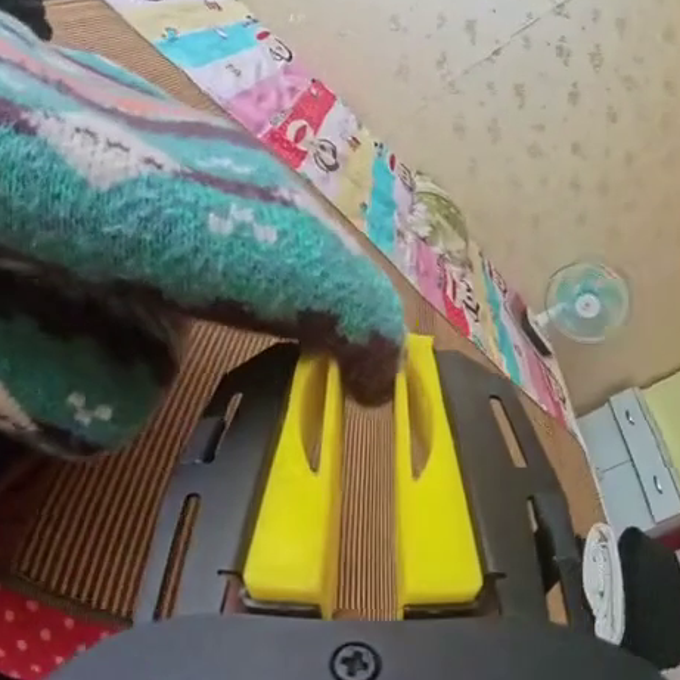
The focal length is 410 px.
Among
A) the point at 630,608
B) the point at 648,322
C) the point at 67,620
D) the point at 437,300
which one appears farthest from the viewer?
the point at 648,322

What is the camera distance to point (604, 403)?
8.916ft

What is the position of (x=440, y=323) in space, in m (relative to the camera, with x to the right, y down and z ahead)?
(0.289, -0.048, 1.182)

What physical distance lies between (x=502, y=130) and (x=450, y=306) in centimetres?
99.8

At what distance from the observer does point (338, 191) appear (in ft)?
3.722

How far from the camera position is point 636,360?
242.8 centimetres

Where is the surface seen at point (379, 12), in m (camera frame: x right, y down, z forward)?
(0.137, -1.368, 1.422)

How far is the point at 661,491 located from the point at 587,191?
1.870 meters

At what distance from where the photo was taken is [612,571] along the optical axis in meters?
0.843

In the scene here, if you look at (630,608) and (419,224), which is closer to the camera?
(630,608)

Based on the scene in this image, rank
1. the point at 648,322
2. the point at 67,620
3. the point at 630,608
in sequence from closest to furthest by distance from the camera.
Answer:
the point at 67,620
the point at 630,608
the point at 648,322

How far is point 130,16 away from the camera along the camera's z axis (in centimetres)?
79.4

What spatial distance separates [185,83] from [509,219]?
5.496 ft

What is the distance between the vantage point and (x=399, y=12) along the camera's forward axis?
141.3 centimetres

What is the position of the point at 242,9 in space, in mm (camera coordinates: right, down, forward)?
(-445, -1397, 1427)

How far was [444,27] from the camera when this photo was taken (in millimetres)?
1427

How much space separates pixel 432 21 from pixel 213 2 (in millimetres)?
892

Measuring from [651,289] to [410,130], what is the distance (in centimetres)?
172.3

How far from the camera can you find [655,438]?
2211mm

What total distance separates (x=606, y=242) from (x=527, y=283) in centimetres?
51.3

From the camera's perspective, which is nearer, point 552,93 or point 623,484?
point 552,93

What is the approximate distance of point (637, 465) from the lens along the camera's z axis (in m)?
2.209
